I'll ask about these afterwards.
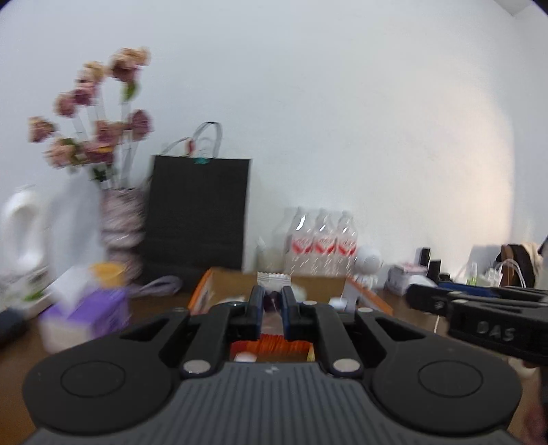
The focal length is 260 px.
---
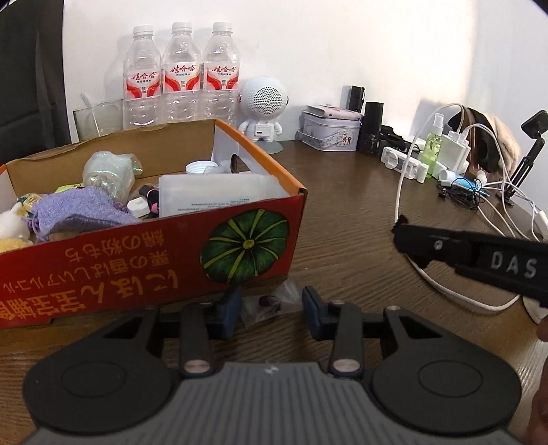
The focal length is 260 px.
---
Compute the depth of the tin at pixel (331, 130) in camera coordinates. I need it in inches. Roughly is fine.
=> about 18 inches
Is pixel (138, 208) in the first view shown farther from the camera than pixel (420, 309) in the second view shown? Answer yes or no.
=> yes
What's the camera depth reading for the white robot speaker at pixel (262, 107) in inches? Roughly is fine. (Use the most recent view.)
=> about 15 inches
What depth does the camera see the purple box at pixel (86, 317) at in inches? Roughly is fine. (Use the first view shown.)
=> about 10 inches
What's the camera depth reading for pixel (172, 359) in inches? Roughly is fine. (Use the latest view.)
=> about 5 inches
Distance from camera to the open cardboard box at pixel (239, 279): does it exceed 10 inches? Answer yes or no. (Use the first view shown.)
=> yes
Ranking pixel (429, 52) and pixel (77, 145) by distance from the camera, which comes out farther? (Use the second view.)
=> pixel (429, 52)
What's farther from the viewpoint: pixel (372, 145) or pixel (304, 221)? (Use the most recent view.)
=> pixel (372, 145)
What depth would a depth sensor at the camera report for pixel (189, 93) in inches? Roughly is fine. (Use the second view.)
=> about 13 inches
